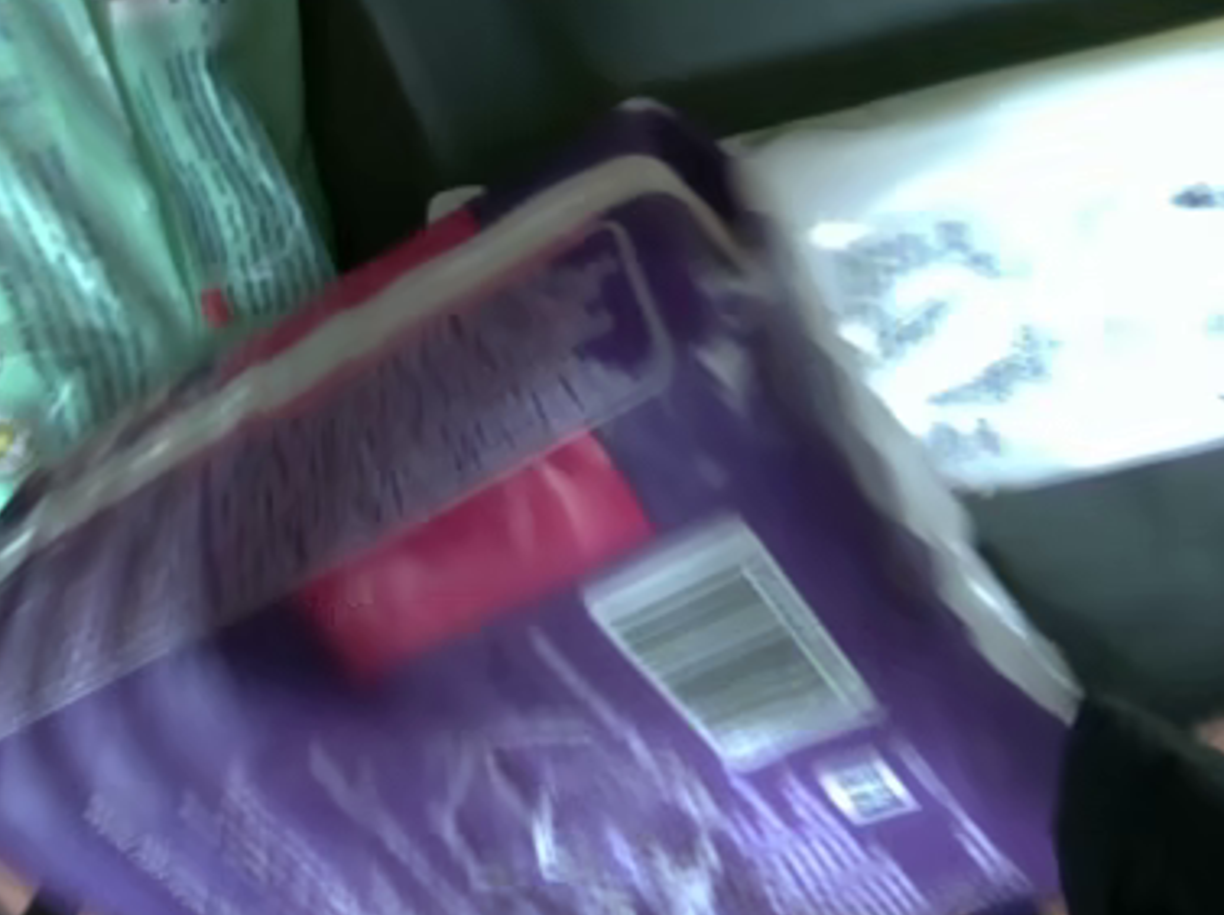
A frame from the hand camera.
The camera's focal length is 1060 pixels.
After a horizontal mirror of the image, is the crinkled purple foil snack packet near [469, 660] found to the left or right of the barcode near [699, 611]?
Answer:
Right.
Hauling the barcode over to the crinkled purple foil snack packet near [469, 660], which side of the barcode is the leading side, left or right?
Answer:
Left.
